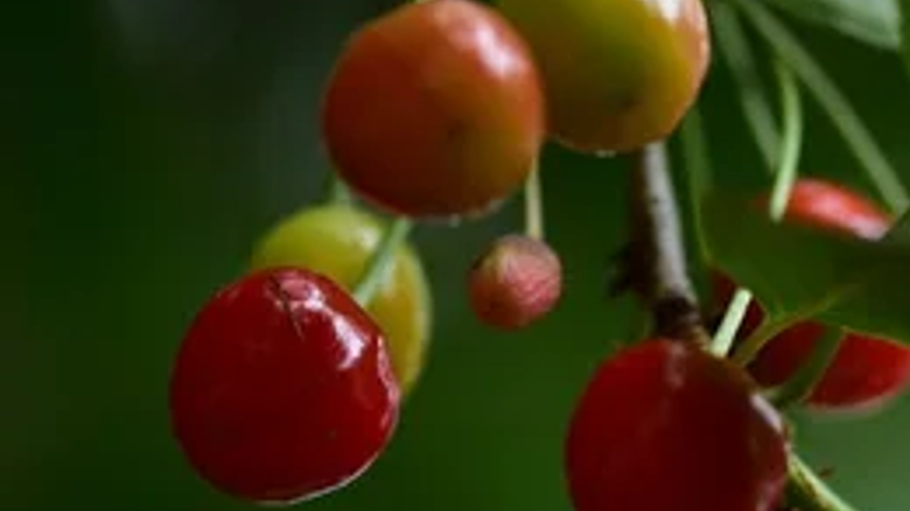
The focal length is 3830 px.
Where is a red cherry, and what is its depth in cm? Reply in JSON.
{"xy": [281, 386], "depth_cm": 29.8}
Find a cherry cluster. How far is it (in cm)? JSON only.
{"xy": [624, 446], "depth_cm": 29.2}
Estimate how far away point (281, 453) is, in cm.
29.9
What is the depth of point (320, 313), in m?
0.30
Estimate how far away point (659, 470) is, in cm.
29.1
